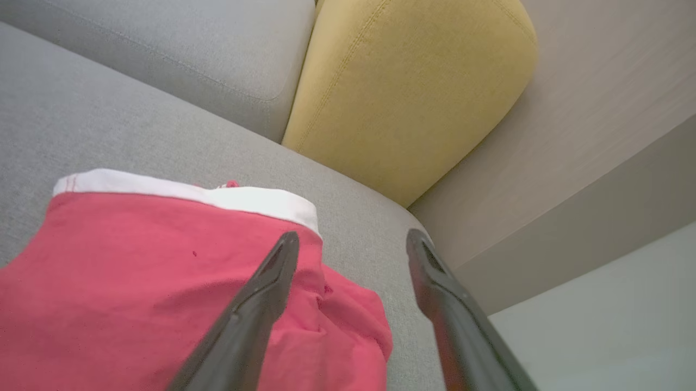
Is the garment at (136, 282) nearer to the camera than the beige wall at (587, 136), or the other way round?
garment

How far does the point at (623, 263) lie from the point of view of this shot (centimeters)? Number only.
47.5

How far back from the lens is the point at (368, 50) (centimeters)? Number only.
37.7

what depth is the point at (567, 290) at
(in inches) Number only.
21.0

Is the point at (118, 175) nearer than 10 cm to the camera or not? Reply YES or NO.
NO

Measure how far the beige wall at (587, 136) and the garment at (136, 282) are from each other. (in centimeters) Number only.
51.0

